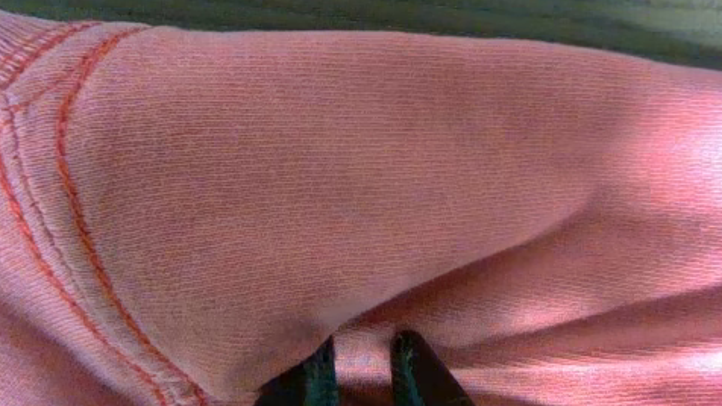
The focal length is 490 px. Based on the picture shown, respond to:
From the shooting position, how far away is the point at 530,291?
0.09 meters

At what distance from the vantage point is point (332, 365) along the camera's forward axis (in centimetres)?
7.8

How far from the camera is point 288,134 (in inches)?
3.23

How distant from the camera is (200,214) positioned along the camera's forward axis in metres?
0.08

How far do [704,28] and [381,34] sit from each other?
64 millimetres

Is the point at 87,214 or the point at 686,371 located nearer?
the point at 87,214

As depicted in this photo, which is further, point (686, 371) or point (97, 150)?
point (686, 371)

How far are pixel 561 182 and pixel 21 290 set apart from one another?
0.10 metres

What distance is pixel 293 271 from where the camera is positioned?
0.276 feet

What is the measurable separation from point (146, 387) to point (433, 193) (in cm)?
6.2

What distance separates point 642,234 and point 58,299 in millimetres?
107

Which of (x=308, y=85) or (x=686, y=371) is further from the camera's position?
(x=686, y=371)

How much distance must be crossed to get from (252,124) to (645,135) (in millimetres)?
71

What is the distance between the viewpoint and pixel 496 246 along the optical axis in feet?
0.30

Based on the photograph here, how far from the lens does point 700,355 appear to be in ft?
0.33

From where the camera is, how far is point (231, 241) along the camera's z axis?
0.271 feet

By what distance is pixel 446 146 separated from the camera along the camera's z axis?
0.09 metres

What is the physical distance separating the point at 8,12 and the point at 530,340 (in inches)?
4.43

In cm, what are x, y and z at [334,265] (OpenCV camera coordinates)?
(-0.5, 1.1, 8.5)

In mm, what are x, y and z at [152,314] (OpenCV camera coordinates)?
(-35, 19, 84)

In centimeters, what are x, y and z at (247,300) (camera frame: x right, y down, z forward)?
(-1.9, 1.6, 8.4)
